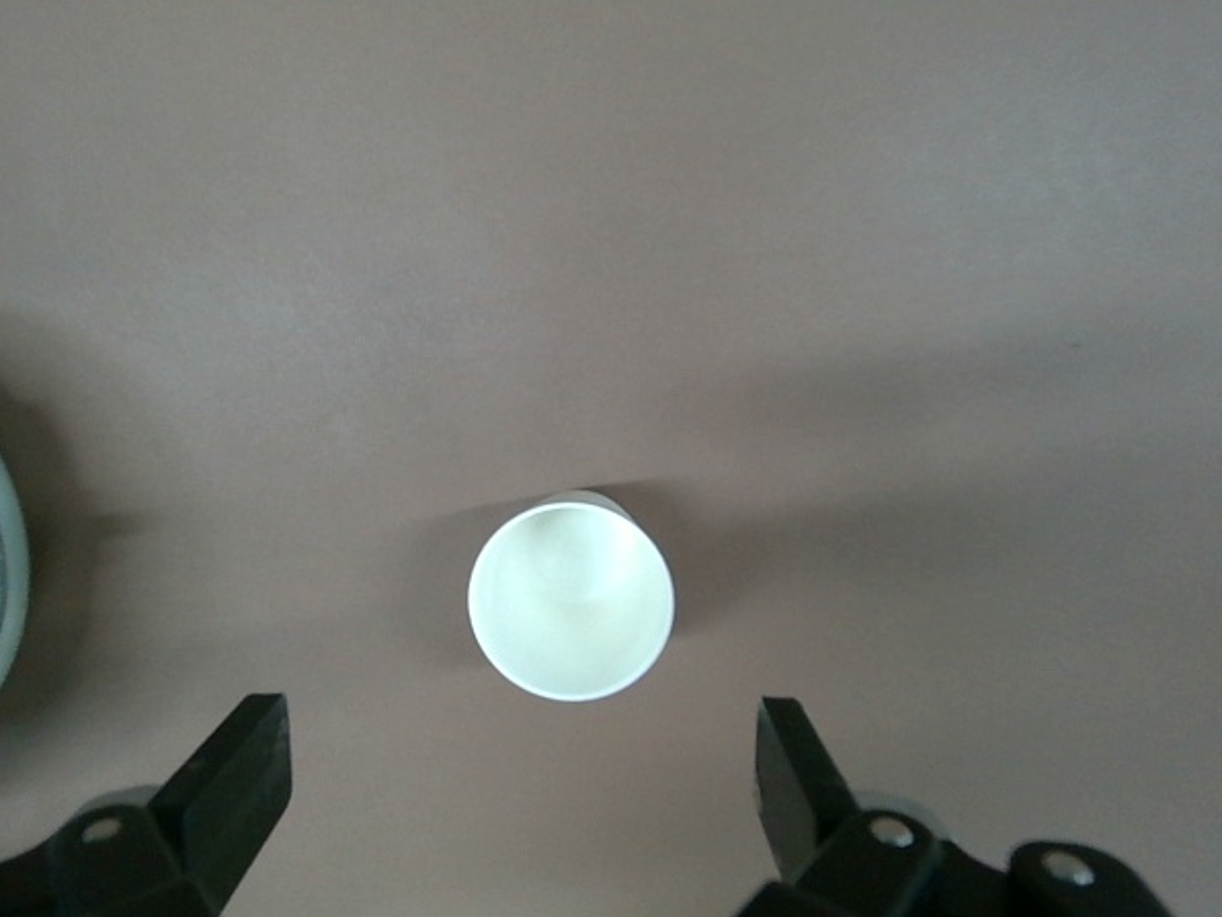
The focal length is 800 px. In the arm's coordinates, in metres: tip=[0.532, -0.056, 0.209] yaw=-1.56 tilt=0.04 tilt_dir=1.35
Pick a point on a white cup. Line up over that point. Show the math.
White cup: at (573, 593)
Spot straight below the gripper: (568, 537)
Error right in the picture ≈ 0.002 m
Error up in the picture ≈ -0.027 m
Picture right, in the arm's axes = (cos(yaw), sin(yaw)) = (cos(-1.56), sin(-1.56)) = (0.011, -1.000)
Picture up, in the arm's axes = (-sin(yaw), cos(yaw)) = (1.000, 0.011)
Move = error right × picture right + error up × picture up = 0.002 × (0.011, -1.000) + (-0.027) × (1.000, 0.011) = (-0.027, -0.002) m
Goal = tip + move = (0.532, -0.056) + (-0.027, -0.002) = (0.505, -0.058) m
Distance to move = √((-0.027)² + (-0.002)²) = 0.027 m
Lined up already (within 0.02 m)? 0.027 ≥ 0.02, so no
